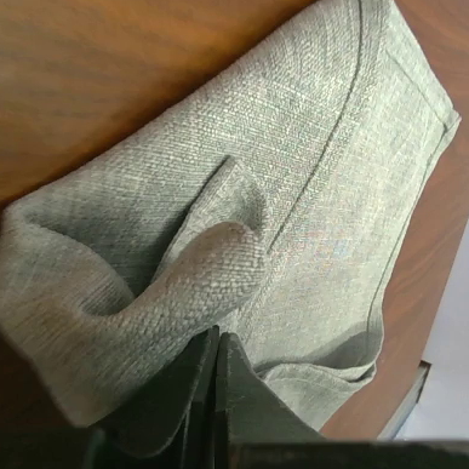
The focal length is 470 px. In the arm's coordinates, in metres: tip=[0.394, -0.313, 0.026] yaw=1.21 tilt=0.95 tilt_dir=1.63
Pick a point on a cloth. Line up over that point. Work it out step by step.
Cloth: pixel (313, 164)
Going straight down, the gripper lands at: (180, 321)
Offset right in the picture ≈ 0.066 m
Offset up in the picture ≈ 0.040 m
Picture right, in the arm's axes = (cos(yaw), sin(yaw)) = (cos(1.21), sin(1.21)) = (0.353, 0.936)
Picture up, in the arm's axes = (-sin(yaw), cos(yaw)) = (-0.936, 0.353)
Move = offset right × picture right + offset up × picture up = 0.066 × (0.353, 0.936) + 0.040 × (-0.936, 0.353) = (-0.014, 0.076) m
Target = tip + move = (0.394, -0.313) + (-0.014, 0.076) = (0.380, -0.237) m
Length of the move = √((-0.014)² + 0.076²) = 0.077 m
Lined up to begin with (within 0.02 m)? 0.077 ≥ 0.02, so no
